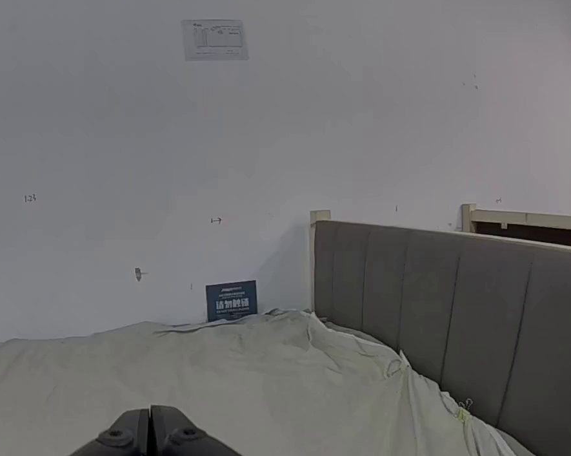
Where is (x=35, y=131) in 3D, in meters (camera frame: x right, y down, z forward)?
(-0.777, -0.334, 0.962)

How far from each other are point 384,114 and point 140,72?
0.95 m

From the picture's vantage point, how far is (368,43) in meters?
1.43

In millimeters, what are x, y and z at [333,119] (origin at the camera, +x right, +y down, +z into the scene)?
(194, -401, 1365)

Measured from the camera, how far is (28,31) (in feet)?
3.03

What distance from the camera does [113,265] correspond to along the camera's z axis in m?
1.08

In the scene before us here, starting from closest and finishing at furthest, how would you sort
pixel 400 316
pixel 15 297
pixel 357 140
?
pixel 400 316, pixel 15 297, pixel 357 140

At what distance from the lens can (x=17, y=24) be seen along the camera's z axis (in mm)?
905

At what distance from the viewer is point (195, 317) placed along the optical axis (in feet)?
3.92

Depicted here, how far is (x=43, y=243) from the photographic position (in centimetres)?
98.8

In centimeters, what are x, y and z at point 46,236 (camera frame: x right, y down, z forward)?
(-75.3, 1.8, 99.1)

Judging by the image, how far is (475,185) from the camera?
168.8 cm

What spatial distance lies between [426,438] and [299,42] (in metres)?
1.29

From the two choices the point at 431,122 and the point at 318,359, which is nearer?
the point at 318,359

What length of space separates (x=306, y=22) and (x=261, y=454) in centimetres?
140.2

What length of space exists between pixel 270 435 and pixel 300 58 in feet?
4.04

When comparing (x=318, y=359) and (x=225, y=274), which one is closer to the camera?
(x=318, y=359)

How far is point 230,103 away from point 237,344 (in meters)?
0.79

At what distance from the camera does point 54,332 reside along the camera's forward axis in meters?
1.01

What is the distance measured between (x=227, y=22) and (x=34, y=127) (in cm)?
77.2

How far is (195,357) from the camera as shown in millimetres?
849

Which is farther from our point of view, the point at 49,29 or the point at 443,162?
the point at 443,162

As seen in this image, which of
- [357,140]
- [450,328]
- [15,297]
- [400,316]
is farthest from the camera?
[357,140]
